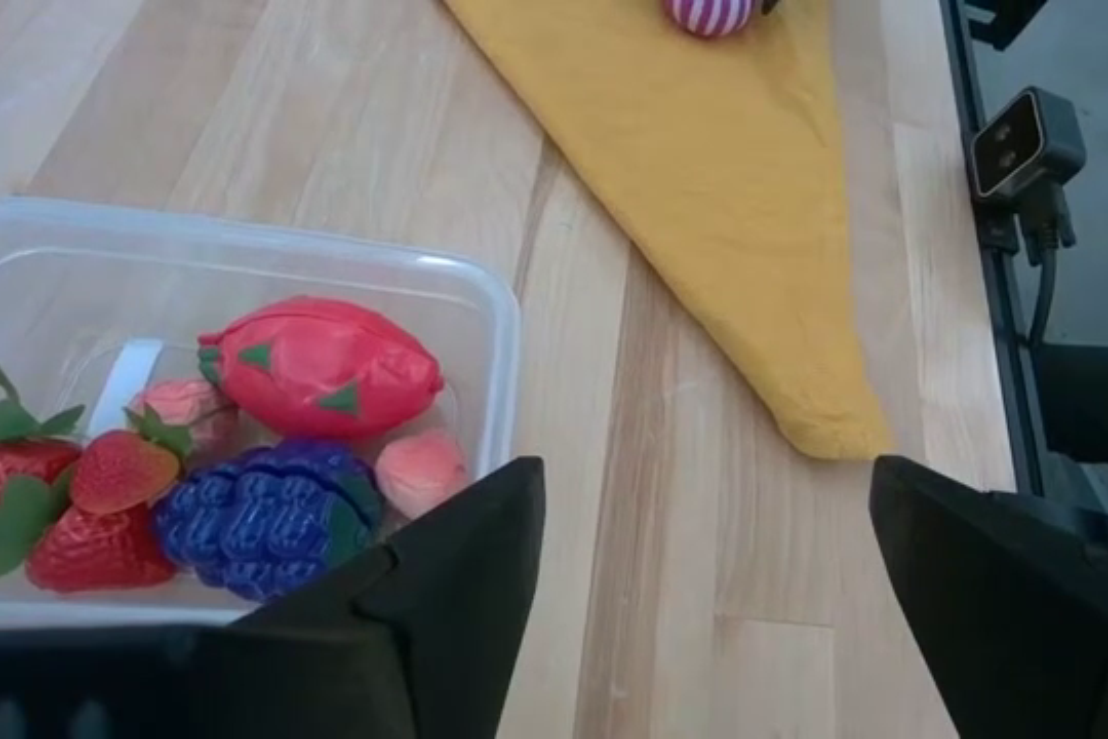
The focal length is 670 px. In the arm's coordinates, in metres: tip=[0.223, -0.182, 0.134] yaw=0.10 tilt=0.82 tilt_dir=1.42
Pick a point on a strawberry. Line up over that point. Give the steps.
Strawberry: pixel (85, 493)
Going straight down, the gripper lands at: (580, 593)
Offset right in the image ~ -0.145 m
Offset up in the image ~ 0.019 m
Image right, in the arm's axes = (cos(yaw), sin(yaw)) = (cos(0.10), sin(0.10)) = (0.995, 0.100)
Image up, in the arm's axes = (-sin(yaw), cos(yaw)) = (-0.100, 0.995)
Move = offset right * image right + offset up * image up = -0.145 * (0.995, 0.100) + 0.019 * (-0.100, 0.995) = (-0.146, 0.004) m
New position = tip + move = (0.223, -0.182) + (-0.146, 0.004) = (0.077, -0.178) m
Distance to move = sqrt((-0.146)**2 + 0.004**2) = 0.146 m
Lined up already (within 0.02 m)? 0.146 >= 0.02, so no
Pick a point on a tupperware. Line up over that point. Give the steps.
Tupperware: pixel (261, 269)
Going straight down, the gripper lands at: (580, 593)
Offset right in the image ~ -0.115 m
Offset up in the image ~ 0.094 m
Image right, in the arm's axes = (cos(yaw), sin(yaw)) = (cos(0.10), sin(0.10)) = (0.995, 0.100)
Image up, in the arm's axes = (-sin(yaw), cos(yaw)) = (-0.100, 0.995)
Move = offset right * image right + offset up * image up = -0.115 * (0.995, 0.100) + 0.094 * (-0.100, 0.995) = (-0.124, 0.082) m
New position = tip + move = (0.223, -0.182) + (-0.124, 0.082) = (0.099, -0.100) m
Distance to move = sqrt((-0.124)**2 + 0.082**2) = 0.149 m
Lined up already (within 0.02 m)? 0.149 >= 0.02, so no
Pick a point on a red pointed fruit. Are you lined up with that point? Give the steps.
Red pointed fruit: pixel (323, 366)
Going straight down, the gripper lands at: (580, 593)
Offset right in the image ~ -0.088 m
Offset up in the image ~ 0.058 m
Image right, in the arm's axes = (cos(yaw), sin(yaw)) = (cos(0.10), sin(0.10)) = (0.995, 0.100)
Image up, in the arm's axes = (-sin(yaw), cos(yaw)) = (-0.100, 0.995)
Move = offset right * image right + offset up * image up = -0.088 * (0.995, 0.100) + 0.058 * (-0.100, 0.995) = (-0.093, 0.049) m
New position = tip + move = (0.223, -0.182) + (-0.093, 0.049) = (0.130, -0.133) m
Distance to move = sqrt((-0.093)**2 + 0.049**2) = 0.105 m
Lined up (within 0.02 m)? 0.105 >= 0.02, so no
